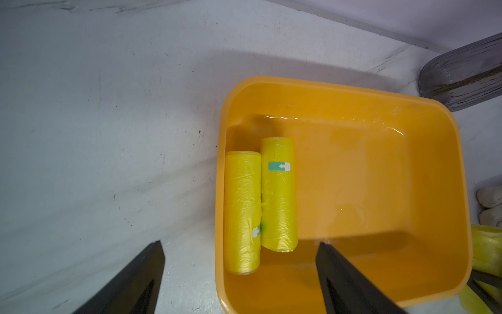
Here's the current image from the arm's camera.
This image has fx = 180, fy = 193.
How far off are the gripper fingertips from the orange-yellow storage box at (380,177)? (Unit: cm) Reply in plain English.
Roughly 30.3 centimetres.

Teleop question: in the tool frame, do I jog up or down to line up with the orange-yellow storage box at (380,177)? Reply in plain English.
Move the gripper down.

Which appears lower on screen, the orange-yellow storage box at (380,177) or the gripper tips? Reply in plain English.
In the picture, the gripper tips appear lower than the orange-yellow storage box at (380,177).

